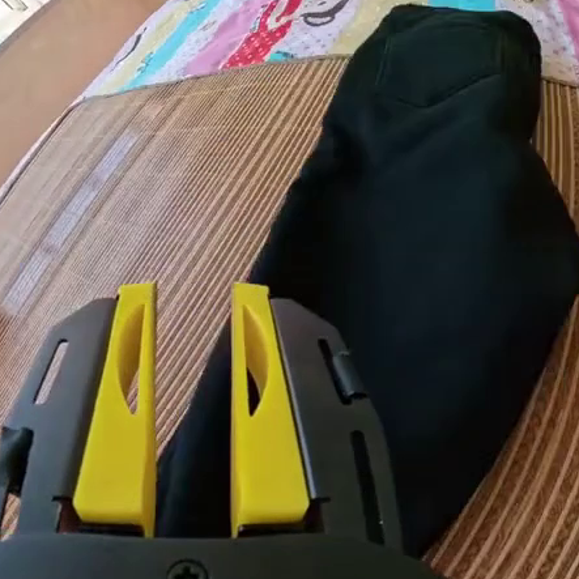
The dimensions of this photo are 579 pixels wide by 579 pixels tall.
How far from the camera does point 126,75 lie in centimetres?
76.7

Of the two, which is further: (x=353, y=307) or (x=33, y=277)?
(x=33, y=277)

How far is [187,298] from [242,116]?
0.272m

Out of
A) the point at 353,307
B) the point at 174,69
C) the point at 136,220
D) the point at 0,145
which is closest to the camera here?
the point at 353,307

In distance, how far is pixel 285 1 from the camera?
2.023 feet

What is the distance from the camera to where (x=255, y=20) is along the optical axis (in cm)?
62.4

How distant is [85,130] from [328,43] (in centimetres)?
56.5

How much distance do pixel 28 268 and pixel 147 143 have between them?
0.989 feet

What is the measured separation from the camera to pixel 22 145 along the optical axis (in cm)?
114.5

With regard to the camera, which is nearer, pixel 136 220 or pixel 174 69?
pixel 136 220

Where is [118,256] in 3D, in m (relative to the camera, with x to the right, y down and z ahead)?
(-0.216, -0.044, 0.428)

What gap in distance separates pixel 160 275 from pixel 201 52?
528 mm

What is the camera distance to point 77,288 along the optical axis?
1.412 ft

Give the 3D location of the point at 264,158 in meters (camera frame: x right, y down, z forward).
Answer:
(-0.024, -0.151, 0.410)

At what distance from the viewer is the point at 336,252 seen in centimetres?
29.1

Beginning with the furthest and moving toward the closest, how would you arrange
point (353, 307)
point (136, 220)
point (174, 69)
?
1. point (174, 69)
2. point (136, 220)
3. point (353, 307)

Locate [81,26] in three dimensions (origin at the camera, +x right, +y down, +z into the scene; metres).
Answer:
(-0.818, -1.171, 1.170)

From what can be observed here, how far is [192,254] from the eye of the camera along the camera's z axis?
382 mm

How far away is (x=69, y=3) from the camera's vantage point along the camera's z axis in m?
1.092

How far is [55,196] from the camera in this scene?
0.598 metres

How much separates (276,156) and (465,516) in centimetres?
37.9

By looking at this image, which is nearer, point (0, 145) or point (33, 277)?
point (33, 277)

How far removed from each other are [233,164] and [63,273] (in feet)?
0.970
